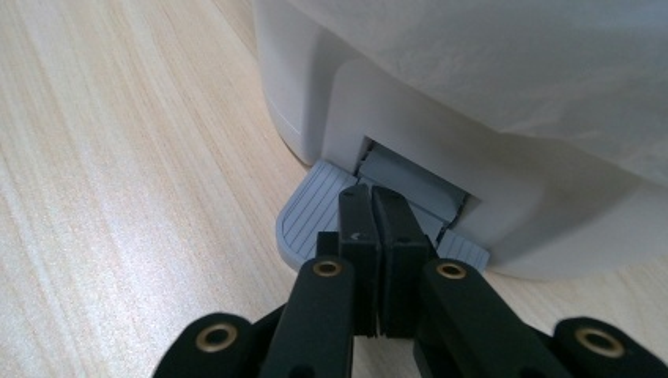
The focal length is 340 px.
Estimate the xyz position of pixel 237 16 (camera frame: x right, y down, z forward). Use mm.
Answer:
(-50, -89, 176)

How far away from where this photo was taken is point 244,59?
0.530ft

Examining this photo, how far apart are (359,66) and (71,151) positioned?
11.2 cm

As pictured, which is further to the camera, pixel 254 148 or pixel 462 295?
pixel 254 148

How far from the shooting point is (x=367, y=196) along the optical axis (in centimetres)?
9.2

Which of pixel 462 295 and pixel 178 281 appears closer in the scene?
pixel 462 295

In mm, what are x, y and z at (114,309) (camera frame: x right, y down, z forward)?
(-66, 36, 102)

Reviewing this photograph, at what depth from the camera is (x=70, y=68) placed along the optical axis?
0.14 meters

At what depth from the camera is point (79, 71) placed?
0.474 feet

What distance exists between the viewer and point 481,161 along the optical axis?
0.292ft

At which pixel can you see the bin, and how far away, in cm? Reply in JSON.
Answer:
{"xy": [408, 101], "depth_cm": 8.6}

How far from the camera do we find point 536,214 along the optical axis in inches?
3.58

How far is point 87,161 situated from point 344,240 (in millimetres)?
108

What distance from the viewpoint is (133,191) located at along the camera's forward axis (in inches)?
4.77

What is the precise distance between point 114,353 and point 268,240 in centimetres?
5.4

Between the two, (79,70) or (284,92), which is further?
(79,70)

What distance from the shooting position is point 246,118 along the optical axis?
144 millimetres

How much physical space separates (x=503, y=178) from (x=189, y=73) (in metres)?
0.14

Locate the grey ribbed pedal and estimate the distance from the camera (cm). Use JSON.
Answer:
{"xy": [308, 216], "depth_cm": 10.2}
